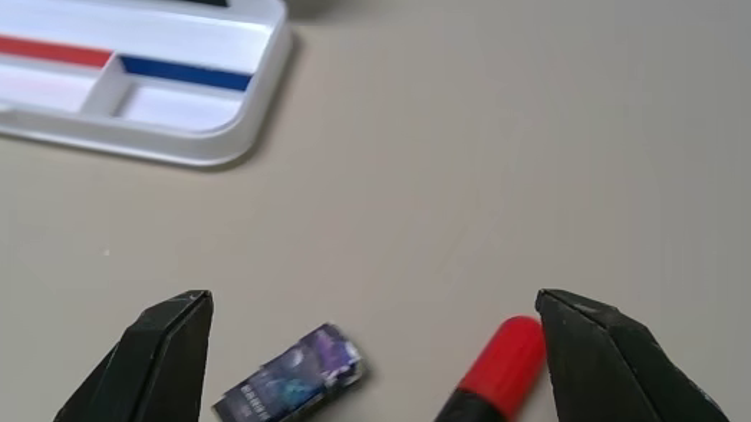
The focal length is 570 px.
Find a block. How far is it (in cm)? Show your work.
Location: (292, 386)
Edge pixels: (271, 360), (307, 412)
Size in the image = sqrt((307 - 271)**2 + (412 - 360)**2) = 63 px
Actual size ~ 1.7 cm
Depth = focal length * actual size / size in the image = 570 * 1.7 / 63 = 15.4 cm
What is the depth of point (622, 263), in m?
0.182
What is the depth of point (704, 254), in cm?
18.2
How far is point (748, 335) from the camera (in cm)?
16.7
